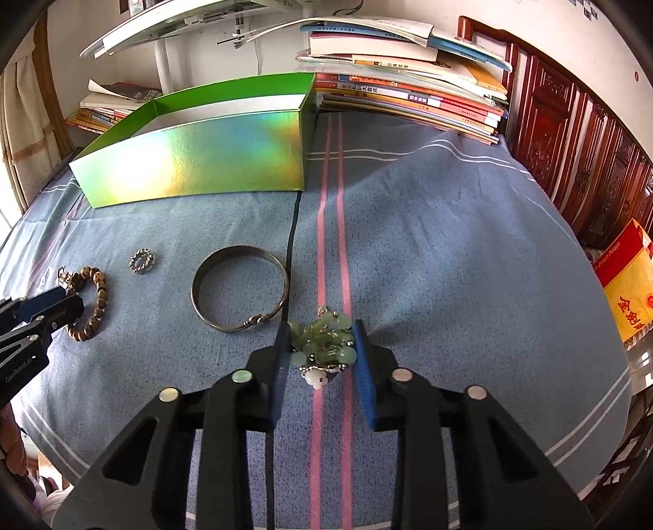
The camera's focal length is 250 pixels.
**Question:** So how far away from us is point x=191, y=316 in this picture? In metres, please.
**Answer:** 0.134 meters.

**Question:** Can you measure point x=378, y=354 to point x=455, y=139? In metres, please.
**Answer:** 0.300 meters.

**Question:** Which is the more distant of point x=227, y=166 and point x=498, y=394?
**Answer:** Point x=227, y=166.

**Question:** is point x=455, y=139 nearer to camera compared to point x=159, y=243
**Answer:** No.

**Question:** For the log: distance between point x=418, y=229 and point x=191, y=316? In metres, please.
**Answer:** 0.168 meters.

